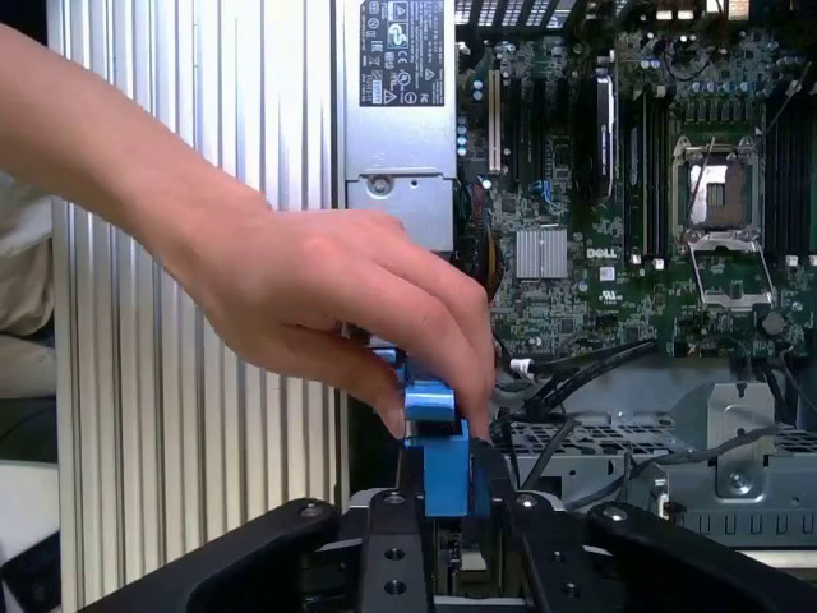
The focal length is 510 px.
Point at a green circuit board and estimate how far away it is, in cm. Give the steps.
Pixel: (610, 296)
Edge pixels: (635, 32), (640, 338)
Span in pixels = √((640 - 635)² + (338 - 32)²) = 306 px
True span ≈ 26.2 cm
Distance = focal length · true span / span in pixels = 510 · 26.2 / 306 = 43.7 cm
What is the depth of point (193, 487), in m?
0.47
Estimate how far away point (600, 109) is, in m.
0.37
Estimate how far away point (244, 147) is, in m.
0.46
